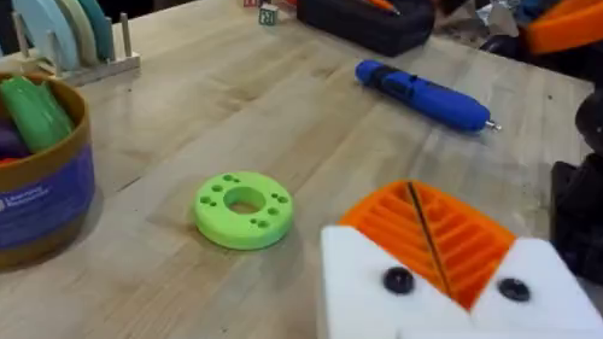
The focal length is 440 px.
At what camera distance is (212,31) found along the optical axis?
0.775 meters

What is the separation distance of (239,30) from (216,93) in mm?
252

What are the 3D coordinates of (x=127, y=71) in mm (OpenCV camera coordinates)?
(-239, -134, 604)

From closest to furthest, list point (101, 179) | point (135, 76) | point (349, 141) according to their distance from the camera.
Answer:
1. point (101, 179)
2. point (349, 141)
3. point (135, 76)

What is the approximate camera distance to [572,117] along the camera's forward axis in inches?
28.16

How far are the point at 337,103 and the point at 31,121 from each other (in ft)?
1.278

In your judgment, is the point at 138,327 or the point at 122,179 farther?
the point at 122,179

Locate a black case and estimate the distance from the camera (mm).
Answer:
(366, 16), 787 mm

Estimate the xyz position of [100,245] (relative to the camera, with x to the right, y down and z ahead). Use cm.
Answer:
(-16.2, 6.1, 35.5)

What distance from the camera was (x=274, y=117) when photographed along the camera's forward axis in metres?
0.564

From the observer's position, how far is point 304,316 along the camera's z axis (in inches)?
13.00

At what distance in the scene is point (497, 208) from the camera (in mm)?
481

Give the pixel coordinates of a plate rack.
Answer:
[66, 23]

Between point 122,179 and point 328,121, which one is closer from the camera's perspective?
point 122,179

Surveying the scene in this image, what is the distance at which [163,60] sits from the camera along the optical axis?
2.132 ft

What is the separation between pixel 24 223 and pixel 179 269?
112 mm

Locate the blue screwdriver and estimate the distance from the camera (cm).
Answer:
(423, 94), 60.4 cm

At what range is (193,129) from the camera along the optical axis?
0.512 metres

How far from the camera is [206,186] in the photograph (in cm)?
40.4

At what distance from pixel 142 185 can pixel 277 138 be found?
170 mm
